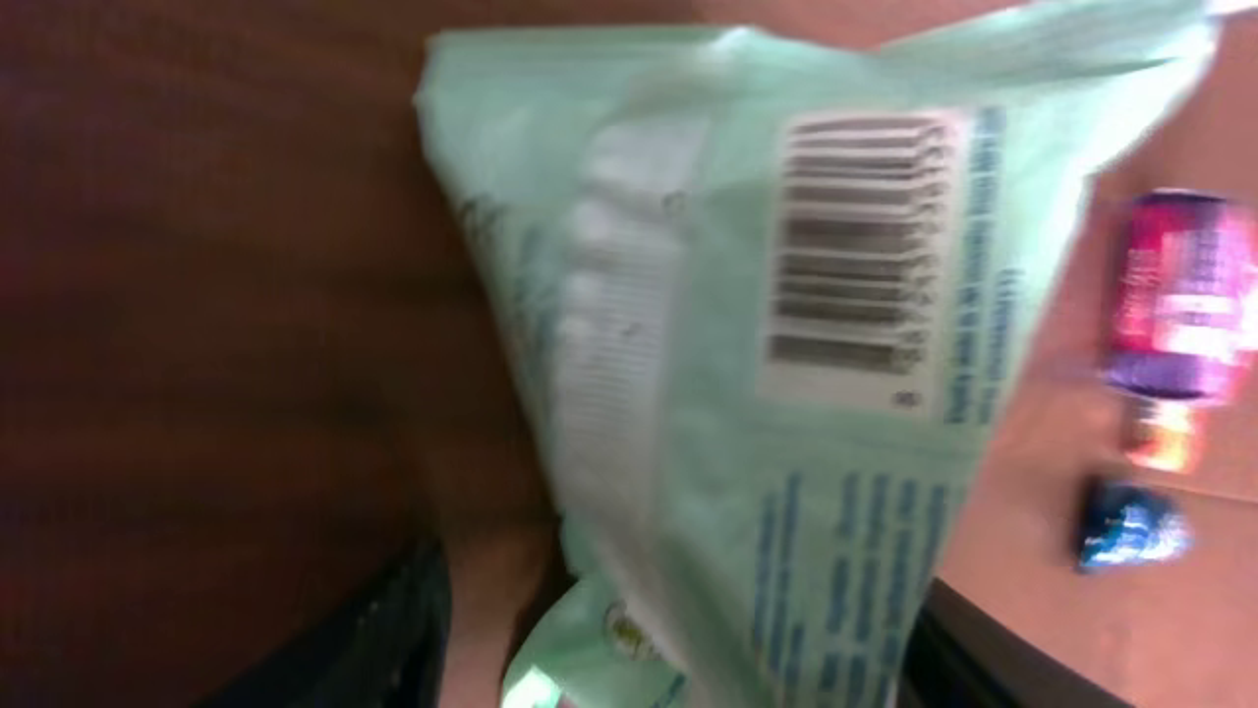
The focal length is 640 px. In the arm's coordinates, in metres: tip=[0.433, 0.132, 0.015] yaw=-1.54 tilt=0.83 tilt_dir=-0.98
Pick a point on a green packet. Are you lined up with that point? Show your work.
Green packet: at (787, 433)
Spot straight below the gripper: (537, 549)
Gap right in the image ≈ -0.006 m, ignoring height (the point only appears right of the landing spot because of the viewpoint)
Gap up in the image ≈ 0.027 m
Image right, in the arm's axes = (cos(yaw), sin(yaw)) = (cos(-1.54), sin(-1.54)) = (0.031, -1.000)
Image up, in the arm's axes = (-sin(yaw), cos(yaw)) = (1.000, 0.031)
Move = gap right × image right + gap up × image up = -0.006 × (0.031, -1.000) + 0.027 × (1.000, 0.031) = (0.027, 0.007) m
New position = tip + move = (0.433, 0.132) + (0.027, 0.007) = (0.460, 0.139) m
Length of the move = √(0.027² + 0.007²) = 0.028 m
Lined up (within 0.02 m)? 0.028 ≥ 0.02, so no
